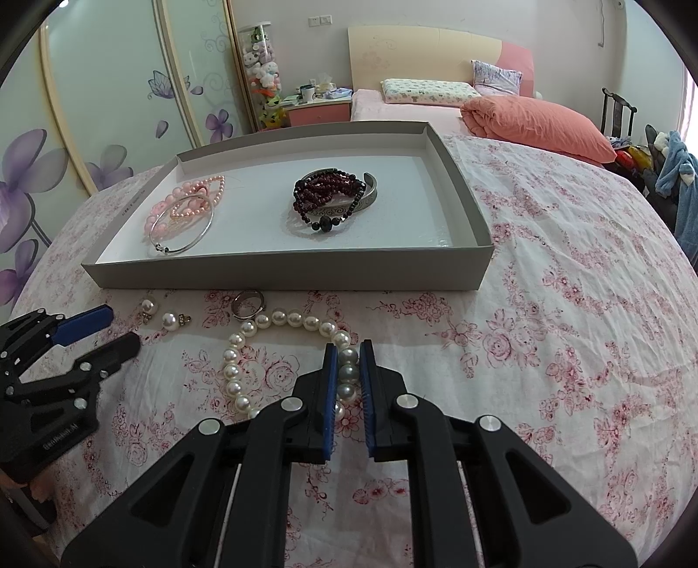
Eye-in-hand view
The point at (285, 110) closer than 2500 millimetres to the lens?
Yes.

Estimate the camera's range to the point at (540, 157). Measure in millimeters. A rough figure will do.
269

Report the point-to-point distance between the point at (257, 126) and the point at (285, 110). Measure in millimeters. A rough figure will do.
495

